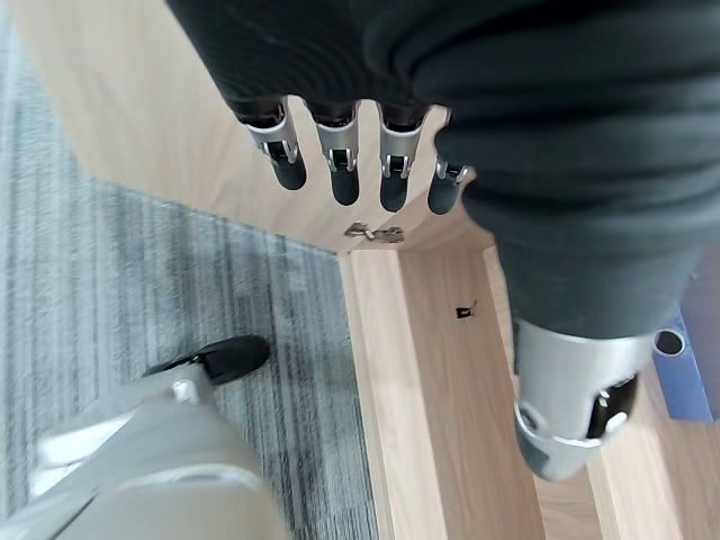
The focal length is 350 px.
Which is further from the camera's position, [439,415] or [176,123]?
[439,415]

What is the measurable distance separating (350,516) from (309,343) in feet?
1.008

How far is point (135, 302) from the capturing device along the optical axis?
1.751 ft

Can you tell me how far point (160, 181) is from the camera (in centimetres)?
47.4

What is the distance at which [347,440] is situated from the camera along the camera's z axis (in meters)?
0.637

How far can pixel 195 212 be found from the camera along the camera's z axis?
0.589 metres

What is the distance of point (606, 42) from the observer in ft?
0.125

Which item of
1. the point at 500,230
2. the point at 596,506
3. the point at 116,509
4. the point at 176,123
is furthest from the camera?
the point at 176,123

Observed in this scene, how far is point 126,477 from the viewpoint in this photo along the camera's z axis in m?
0.205

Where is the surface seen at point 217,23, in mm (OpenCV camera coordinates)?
(-27, -47, 63)

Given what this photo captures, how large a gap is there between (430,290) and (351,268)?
16.8 cm

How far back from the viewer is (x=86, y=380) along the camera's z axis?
48.8 centimetres

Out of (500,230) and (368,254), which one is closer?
(500,230)

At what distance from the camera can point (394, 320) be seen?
2.124 feet

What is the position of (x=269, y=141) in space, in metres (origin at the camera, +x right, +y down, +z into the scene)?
(-0.039, -0.058, 0.139)

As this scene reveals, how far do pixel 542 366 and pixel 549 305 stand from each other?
15mm

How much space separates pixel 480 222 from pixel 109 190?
0.652 metres

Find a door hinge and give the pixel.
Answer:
[375, 233]
